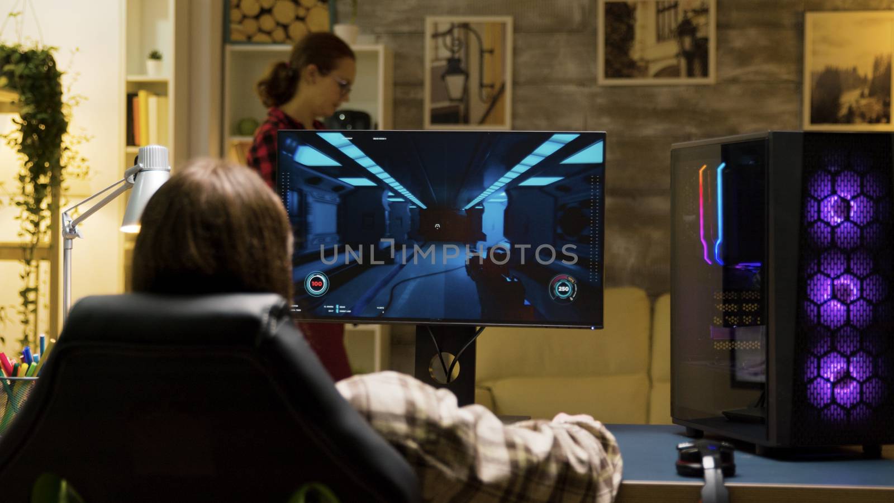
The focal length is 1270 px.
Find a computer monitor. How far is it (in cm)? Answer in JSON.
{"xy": [445, 226], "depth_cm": 252.1}
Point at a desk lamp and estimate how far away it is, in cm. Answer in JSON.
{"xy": [142, 191], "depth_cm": 252.1}
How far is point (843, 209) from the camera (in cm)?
237.7
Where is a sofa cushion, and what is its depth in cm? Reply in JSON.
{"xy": [574, 397], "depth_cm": 411.3}
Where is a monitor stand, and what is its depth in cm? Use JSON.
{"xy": [449, 352], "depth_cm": 255.8}
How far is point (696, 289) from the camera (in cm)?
248.5
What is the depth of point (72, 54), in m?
4.48
